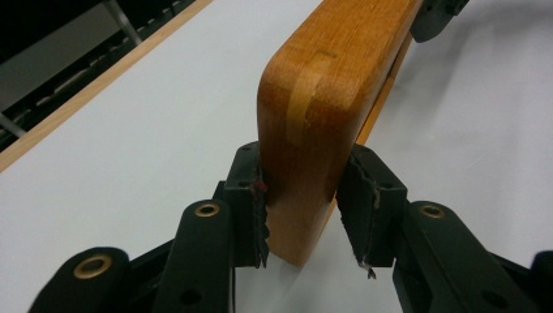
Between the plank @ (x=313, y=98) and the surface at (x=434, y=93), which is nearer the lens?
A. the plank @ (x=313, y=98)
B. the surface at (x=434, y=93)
A

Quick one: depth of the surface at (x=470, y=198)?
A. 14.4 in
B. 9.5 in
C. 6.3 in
C

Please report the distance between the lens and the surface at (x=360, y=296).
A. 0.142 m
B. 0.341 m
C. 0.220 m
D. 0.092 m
A

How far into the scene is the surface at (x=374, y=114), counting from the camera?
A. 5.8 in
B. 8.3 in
B

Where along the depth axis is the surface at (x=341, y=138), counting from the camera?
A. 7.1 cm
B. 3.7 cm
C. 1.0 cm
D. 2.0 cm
A

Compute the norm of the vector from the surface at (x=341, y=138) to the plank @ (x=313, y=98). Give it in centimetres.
1.2 cm

